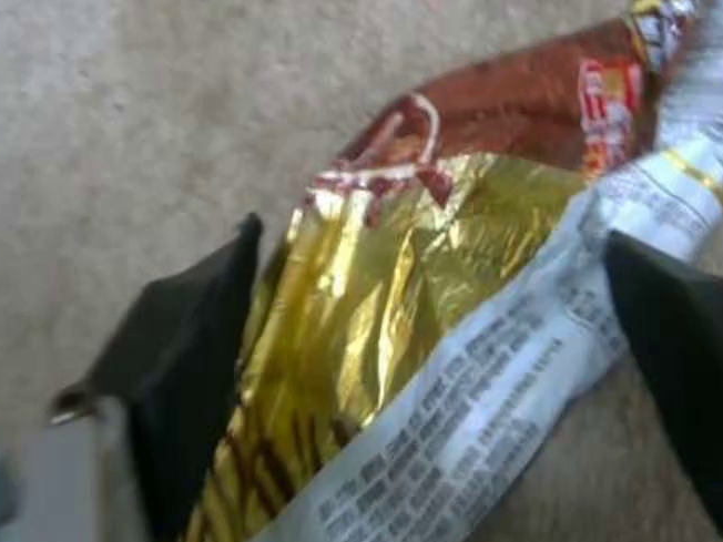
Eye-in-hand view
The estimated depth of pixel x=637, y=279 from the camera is 11.7 cm.
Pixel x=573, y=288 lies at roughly 13.1 cm from the camera.
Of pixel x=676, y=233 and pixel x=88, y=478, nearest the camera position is pixel x=88, y=478.
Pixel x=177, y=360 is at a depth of 9.5 cm.
